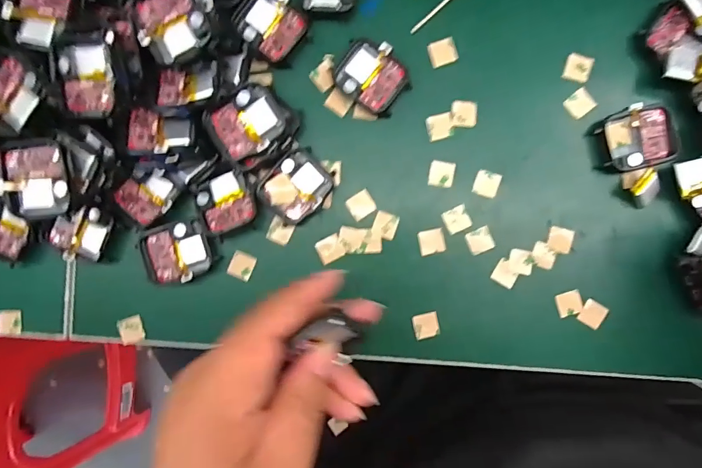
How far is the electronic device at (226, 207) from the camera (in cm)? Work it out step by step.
Edges: (215, 176), (239, 229)
Actual size ≈ 3.7 cm
Size in the image = √((239 - 215)² + (229 - 176)²) = 58 px
Focal length ≈ 410 px
Distance from the camera = focal length · actual size / size in the image = 410 · 3.7 / 58 = 26.2 cm
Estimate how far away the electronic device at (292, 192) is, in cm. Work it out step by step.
Edges: (273, 212), (321, 164)
Actual size ≈ 4.4 cm
Size in the image = √((321 - 273)² + (212 - 164)²) = 68 px
Distance from the camera = focal length · actual size / size in the image = 410 · 4.4 / 68 = 26.5 cm
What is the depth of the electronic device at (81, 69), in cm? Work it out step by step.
Edges: (85, 33), (85, 119)
Actual size ≈ 4.9 cm
Size in the image = 119 - 33 = 86 px
Distance from the camera = focal length · actual size / size in the image = 410 · 4.9 / 86 = 23.4 cm
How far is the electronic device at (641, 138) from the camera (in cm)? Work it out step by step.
Edges: (595, 134), (670, 116)
Actual size ≈ 5.0 cm
Size in the image = √((670 - 595)² + (134 - 116)²) = 77 px
Distance from the camera = focal length · actual size / size in the image = 410 · 5.0 / 77 = 26.6 cm
